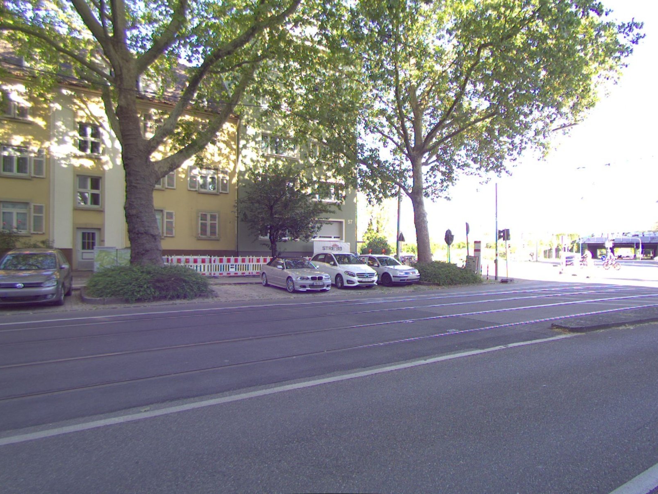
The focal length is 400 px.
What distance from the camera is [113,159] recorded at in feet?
79.3

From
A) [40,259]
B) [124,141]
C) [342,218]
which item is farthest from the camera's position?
[342,218]

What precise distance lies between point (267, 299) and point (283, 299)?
20.2 inches

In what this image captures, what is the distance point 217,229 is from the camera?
1087 inches

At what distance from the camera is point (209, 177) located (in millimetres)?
31917

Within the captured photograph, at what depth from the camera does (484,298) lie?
484 inches

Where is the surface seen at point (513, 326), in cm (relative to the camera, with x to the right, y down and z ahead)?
(348, 143, 754)

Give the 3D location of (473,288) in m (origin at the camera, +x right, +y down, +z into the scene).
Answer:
(5.64, 1.56, 15.64)

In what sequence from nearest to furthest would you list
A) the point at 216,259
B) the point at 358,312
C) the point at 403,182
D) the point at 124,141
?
the point at 358,312, the point at 124,141, the point at 216,259, the point at 403,182

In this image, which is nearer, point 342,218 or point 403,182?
point 403,182

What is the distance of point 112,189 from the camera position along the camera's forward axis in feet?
79.1

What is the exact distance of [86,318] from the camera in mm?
8494

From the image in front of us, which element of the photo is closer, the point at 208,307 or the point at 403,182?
the point at 208,307

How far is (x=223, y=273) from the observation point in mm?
21803

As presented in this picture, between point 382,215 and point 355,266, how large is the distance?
4887 centimetres

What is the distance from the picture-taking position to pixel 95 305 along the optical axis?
11.7 meters

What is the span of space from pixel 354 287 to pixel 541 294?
7.20 meters

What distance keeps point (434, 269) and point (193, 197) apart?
1617 cm

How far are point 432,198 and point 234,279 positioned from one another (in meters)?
14.1

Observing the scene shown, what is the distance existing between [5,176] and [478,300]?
79.0 feet

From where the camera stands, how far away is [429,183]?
22266 mm

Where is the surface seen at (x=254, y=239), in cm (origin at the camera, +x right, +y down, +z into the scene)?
(-521, -49, 2848)

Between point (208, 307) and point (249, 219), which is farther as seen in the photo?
point (249, 219)
